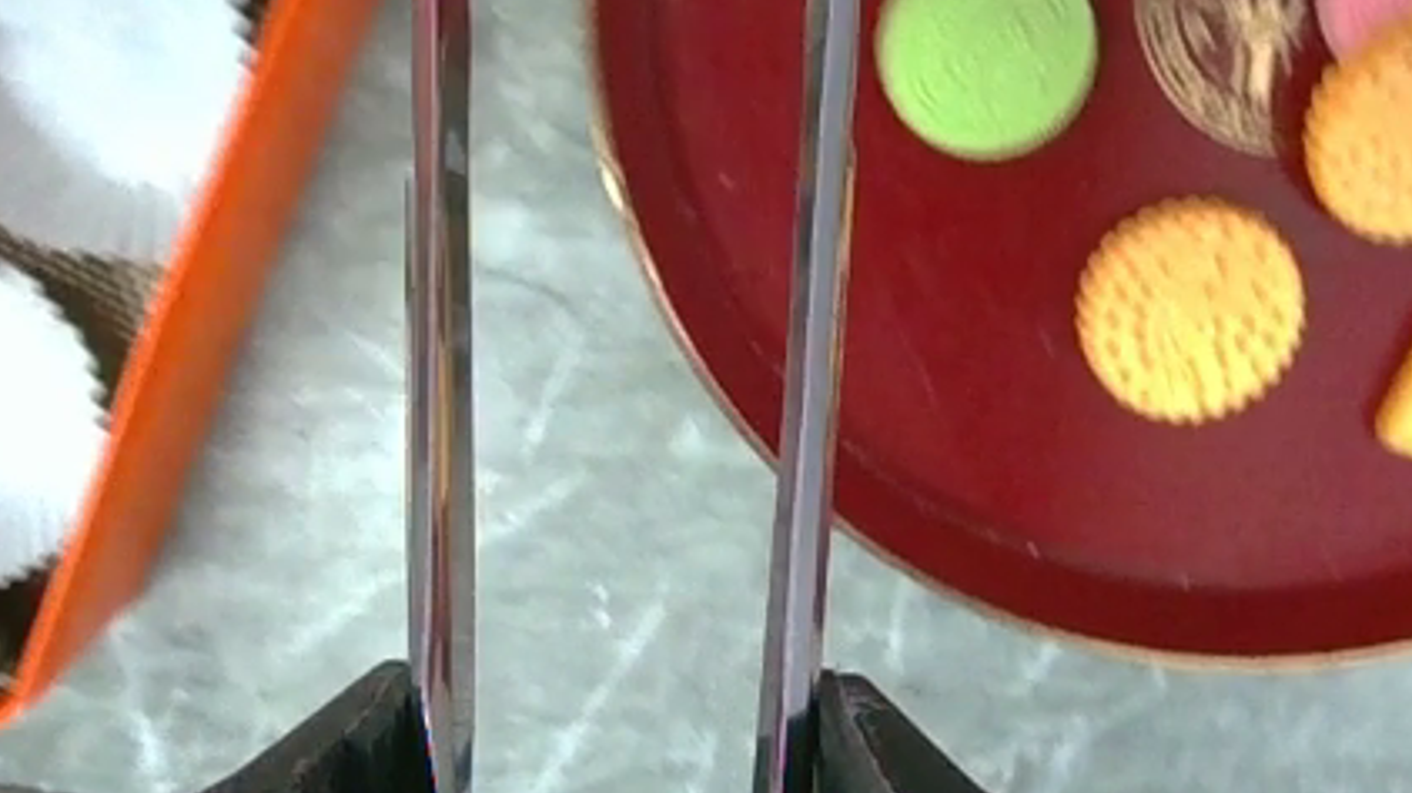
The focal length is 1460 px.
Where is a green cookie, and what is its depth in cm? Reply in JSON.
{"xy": [982, 15], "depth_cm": 30.4}
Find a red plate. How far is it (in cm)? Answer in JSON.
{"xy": [1239, 540], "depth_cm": 35.3}
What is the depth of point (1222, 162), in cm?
32.0
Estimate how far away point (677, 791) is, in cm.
39.0
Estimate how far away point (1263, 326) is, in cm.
32.1
